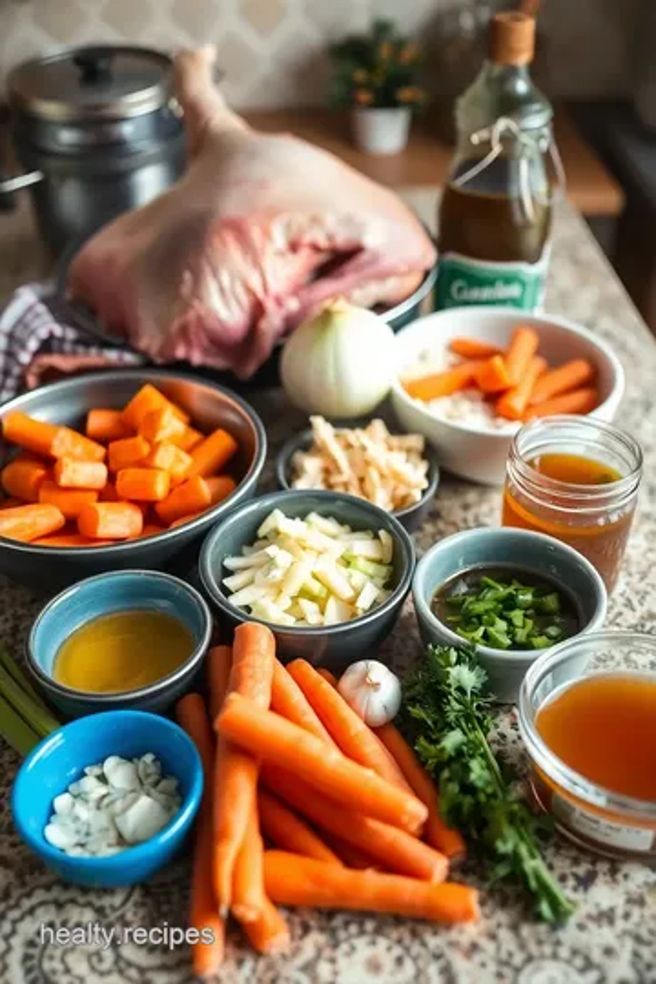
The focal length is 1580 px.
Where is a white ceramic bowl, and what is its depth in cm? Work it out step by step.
Location: (496, 330)
Endpoints: (398, 416), (604, 343)
Span in the image = √((604 − 398)² + (416 − 343)²) = 219 px
Actual span ≈ 16.3 cm
Distance = focal length × actual span ÷ span in the image = 1580 × 16.3 ÷ 219 = 117.6 cm
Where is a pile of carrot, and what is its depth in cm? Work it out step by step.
Location: (305, 806)
Endpoints: (210, 653), (440, 922)
Span in the image = √((440 − 210)² + (922 − 653)²) = 354 px
Actual span ≈ 19.9 cm
Distance = focal length × actual span ÷ span in the image = 1580 × 19.9 ÷ 354 = 88.8 cm
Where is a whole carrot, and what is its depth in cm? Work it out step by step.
Location: (235, 757)
Endpoints: (221, 910), (254, 622)
Span in the image = √((254 − 221)² + (910 − 622)²) = 290 px
Actual span ≈ 16.3 cm
Distance = focal length × actual span ÷ span in the image = 1580 × 16.3 ÷ 290 = 88.8 cm
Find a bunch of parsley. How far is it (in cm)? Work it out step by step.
Location: (478, 775)
Endpoints: (427, 655), (547, 921)
Span in the image = √((547 − 427)² + (921 − 655)²) = 292 px
Actual span ≈ 16.6 cm
Distance = focal length × actual span ÷ span in the image = 1580 × 16.6 ÷ 292 = 89.8 cm
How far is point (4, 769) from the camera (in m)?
0.961
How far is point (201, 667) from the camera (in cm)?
96.9
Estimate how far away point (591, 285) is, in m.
1.432
